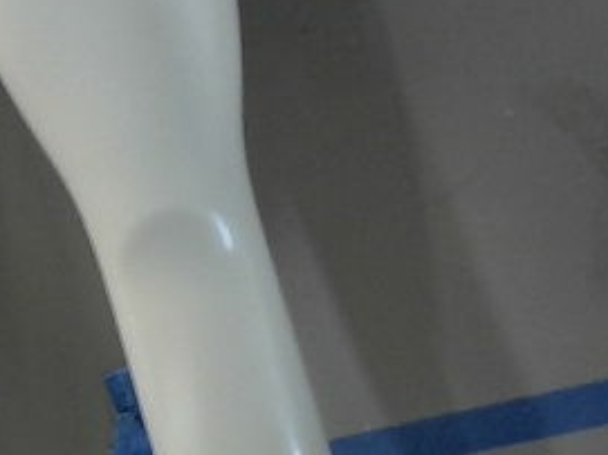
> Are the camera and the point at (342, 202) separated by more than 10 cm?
Yep
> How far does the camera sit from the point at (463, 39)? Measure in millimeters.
Roughly 191 mm from the viewpoint.
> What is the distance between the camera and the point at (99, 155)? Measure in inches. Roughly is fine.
Maybe 5 in.
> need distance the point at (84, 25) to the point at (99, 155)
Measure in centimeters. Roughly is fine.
Somewhere around 2 cm.
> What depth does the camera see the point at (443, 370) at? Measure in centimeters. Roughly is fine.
Approximately 21 cm.
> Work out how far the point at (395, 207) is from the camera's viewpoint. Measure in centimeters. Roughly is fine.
20 cm, roughly.
